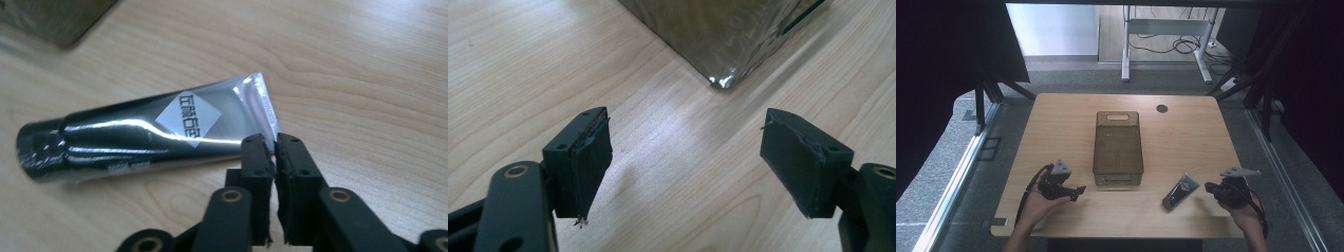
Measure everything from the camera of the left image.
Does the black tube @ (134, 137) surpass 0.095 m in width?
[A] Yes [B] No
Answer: [B] No
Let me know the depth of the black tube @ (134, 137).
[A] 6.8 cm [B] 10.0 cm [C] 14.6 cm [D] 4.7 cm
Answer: [C] 14.6 cm
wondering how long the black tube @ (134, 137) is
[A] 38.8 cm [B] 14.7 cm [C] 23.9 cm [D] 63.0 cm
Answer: [B] 14.7 cm
